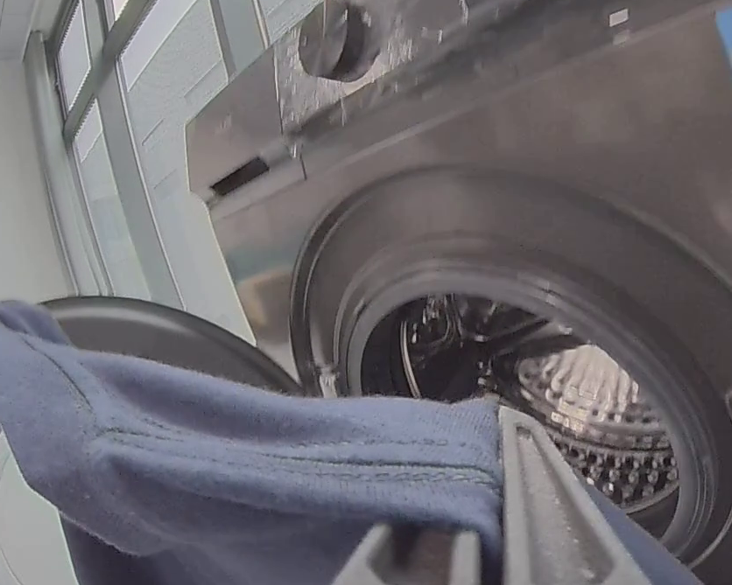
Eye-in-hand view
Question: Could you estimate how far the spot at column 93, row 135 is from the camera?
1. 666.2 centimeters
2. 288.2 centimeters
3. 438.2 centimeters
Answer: 2. 288.2 centimeters

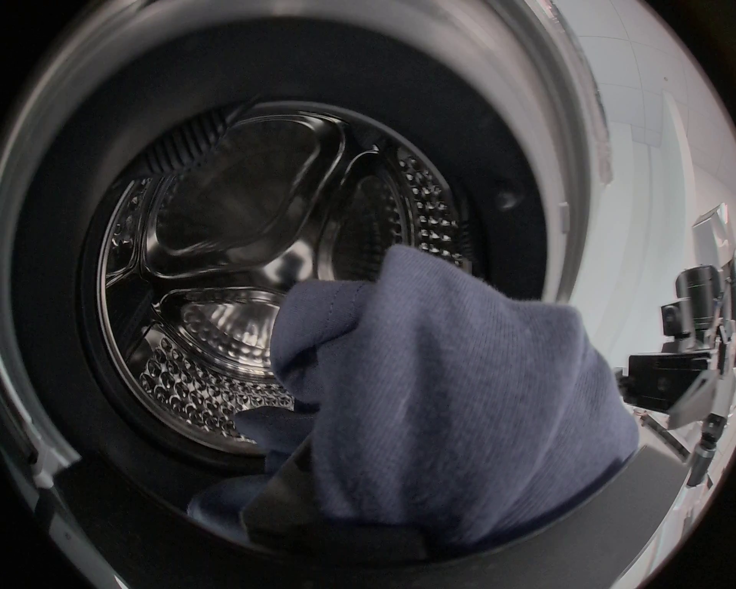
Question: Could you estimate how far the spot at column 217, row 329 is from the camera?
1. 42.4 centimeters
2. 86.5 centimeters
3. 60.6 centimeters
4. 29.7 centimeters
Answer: 4. 29.7 centimeters

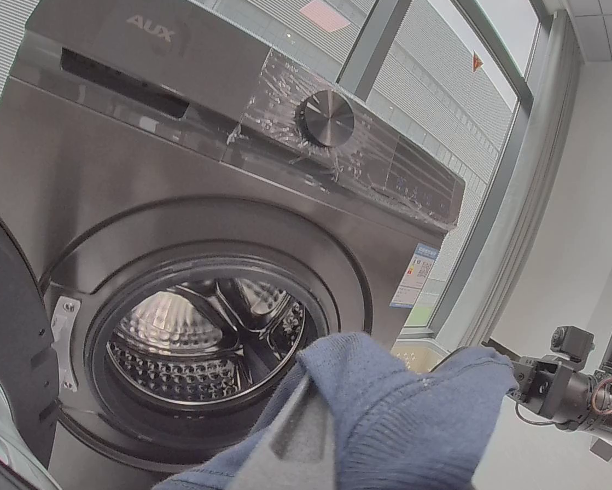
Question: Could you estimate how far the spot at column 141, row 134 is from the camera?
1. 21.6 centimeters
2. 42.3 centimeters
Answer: 1. 21.6 centimeters

